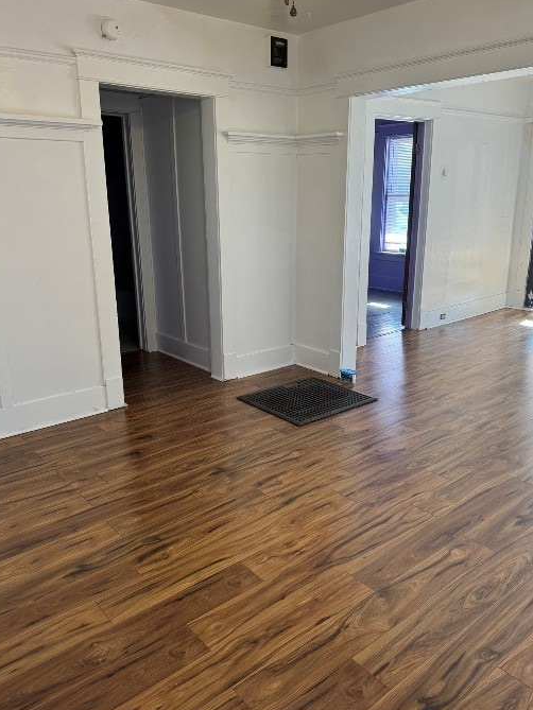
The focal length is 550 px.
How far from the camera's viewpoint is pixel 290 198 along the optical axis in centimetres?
461

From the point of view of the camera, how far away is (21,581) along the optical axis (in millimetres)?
2309

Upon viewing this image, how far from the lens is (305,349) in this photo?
4.88 metres

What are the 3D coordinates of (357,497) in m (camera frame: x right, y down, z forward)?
(0.47, 0.74, 2.87)

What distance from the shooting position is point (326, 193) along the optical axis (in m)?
4.36

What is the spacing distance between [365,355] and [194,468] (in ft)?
8.49

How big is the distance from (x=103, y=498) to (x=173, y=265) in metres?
2.62

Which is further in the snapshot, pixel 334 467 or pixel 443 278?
pixel 443 278

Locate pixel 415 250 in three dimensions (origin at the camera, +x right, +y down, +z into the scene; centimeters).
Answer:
(162, -113, 594)

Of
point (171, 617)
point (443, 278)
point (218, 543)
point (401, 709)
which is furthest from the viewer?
point (443, 278)

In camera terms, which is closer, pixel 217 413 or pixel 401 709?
pixel 401 709

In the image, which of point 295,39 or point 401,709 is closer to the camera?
point 401,709

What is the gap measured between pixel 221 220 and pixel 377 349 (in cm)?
213

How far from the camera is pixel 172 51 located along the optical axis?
3717 millimetres

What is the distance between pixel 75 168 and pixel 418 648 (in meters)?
3.20

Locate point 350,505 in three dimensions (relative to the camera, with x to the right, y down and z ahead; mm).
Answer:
(428, 762, 2796)

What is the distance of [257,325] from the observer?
4691 mm

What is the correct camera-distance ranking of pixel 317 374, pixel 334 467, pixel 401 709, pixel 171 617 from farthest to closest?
pixel 317 374
pixel 334 467
pixel 171 617
pixel 401 709

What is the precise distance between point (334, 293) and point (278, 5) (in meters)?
2.06

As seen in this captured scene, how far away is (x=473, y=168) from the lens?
6.14 m

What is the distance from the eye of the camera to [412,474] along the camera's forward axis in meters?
3.08

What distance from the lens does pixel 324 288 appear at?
4.58 metres

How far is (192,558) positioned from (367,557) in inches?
30.0
